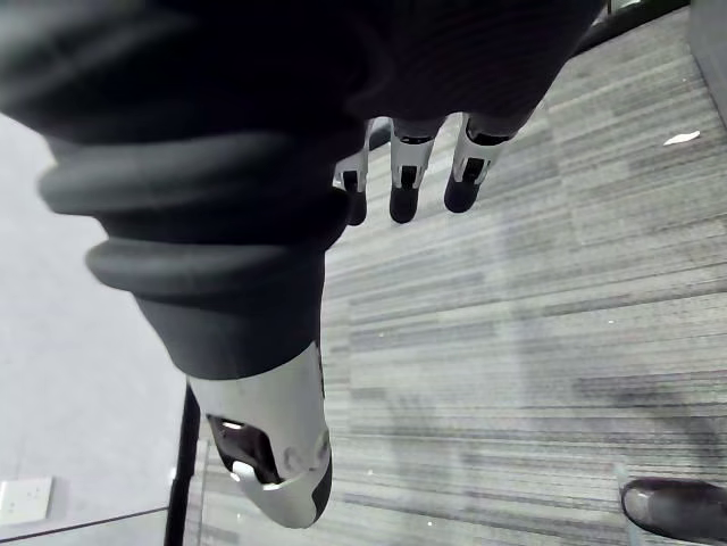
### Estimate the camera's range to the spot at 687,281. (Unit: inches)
It's roughly 18.8 inches from the lens.

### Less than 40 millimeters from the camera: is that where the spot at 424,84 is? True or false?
False.

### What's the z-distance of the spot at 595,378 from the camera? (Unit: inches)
Around 20.1 inches.

